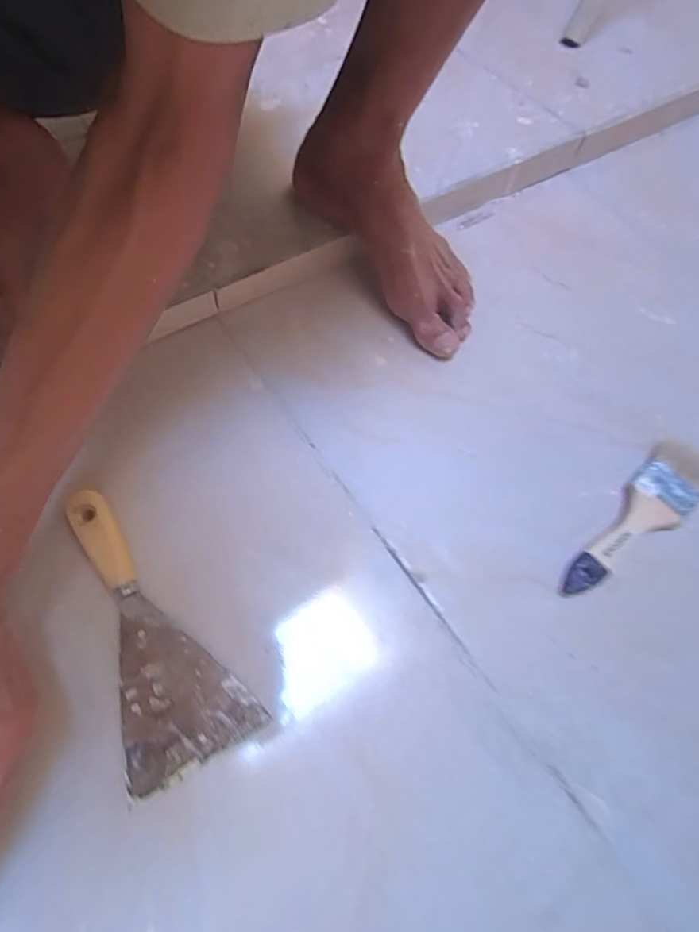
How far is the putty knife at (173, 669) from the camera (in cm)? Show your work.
Edge pixels: (71, 495), (220, 752)
True size parallel to the image plane ≈ 20.5 cm
Apparent size = √((220 − 71)² + (752 − 495)²) = 297 px
Focal length ≈ 480 px
Depth = focal length × true size ÷ apparent size = 480 × 20.5 ÷ 297 = 33.1 cm
